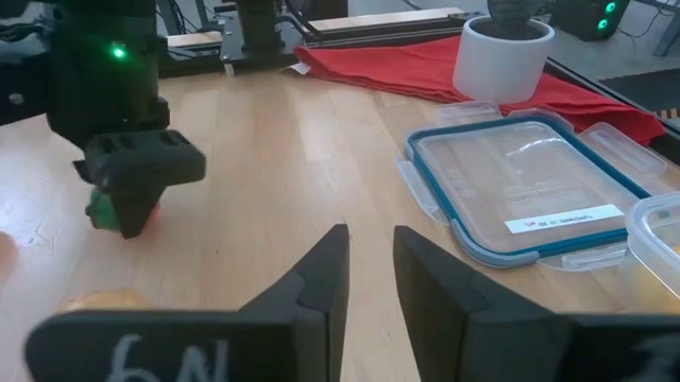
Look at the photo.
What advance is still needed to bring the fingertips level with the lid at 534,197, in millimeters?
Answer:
172 millimeters
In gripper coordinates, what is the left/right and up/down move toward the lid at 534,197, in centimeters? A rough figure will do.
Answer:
15 centimeters to the right, 5 centimeters down
